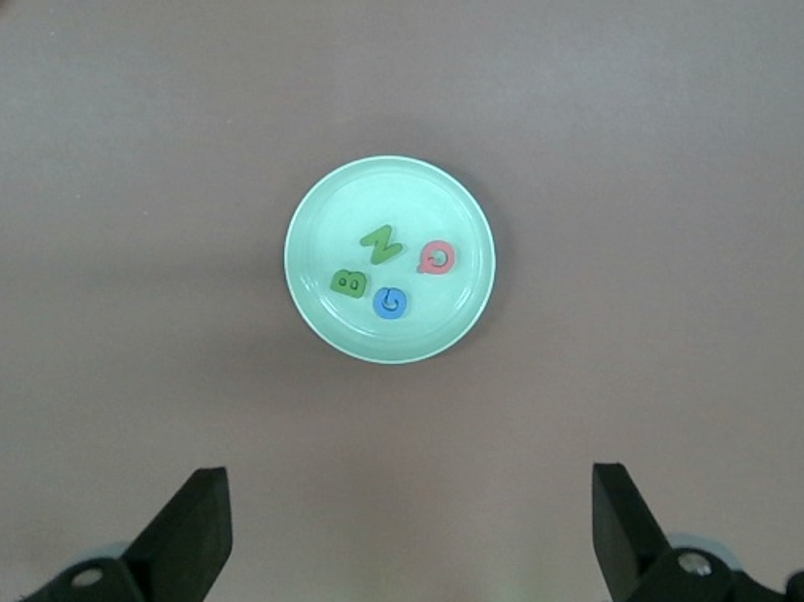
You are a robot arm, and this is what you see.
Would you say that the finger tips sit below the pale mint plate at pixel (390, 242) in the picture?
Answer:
yes
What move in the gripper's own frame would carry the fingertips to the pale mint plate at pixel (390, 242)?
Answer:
left by 45 millimetres, up by 19 millimetres and forward by 439 millimetres
